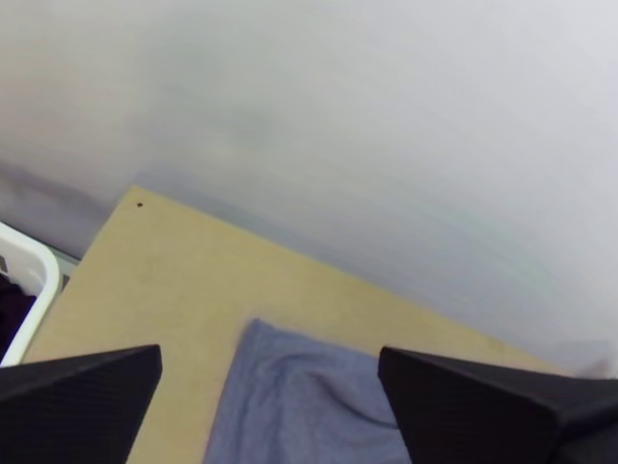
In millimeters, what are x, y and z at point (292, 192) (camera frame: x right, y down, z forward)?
(-22, -54, 507)

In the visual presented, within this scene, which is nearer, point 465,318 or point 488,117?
point 488,117

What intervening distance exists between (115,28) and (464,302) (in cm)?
67.4

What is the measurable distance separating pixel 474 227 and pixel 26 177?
76.2 cm

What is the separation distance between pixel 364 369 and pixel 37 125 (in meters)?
0.59

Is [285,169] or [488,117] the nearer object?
[488,117]

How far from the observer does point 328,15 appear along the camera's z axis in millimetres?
330

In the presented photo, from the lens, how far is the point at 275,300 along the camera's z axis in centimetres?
42.8

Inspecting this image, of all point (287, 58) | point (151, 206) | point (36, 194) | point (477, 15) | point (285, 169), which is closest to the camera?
point (477, 15)

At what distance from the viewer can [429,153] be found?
17.10 inches

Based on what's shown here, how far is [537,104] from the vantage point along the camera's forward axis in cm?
35.5

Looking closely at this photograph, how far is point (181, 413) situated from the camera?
0.997ft

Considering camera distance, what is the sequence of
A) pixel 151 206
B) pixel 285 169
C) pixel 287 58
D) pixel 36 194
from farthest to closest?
pixel 36 194 → pixel 285 169 → pixel 151 206 → pixel 287 58

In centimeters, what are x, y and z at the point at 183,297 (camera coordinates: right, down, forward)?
(-13.5, 7.0, 38.2)

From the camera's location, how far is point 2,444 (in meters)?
0.03

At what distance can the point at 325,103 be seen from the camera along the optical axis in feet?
1.33

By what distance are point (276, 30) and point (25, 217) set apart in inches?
26.04

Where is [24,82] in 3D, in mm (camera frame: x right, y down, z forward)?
(-397, -228, 386)

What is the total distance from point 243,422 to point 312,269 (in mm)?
218

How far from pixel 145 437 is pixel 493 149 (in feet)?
1.62

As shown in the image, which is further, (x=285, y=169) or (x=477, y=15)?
(x=285, y=169)

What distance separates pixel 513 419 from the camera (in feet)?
0.17

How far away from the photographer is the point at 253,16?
1.101ft
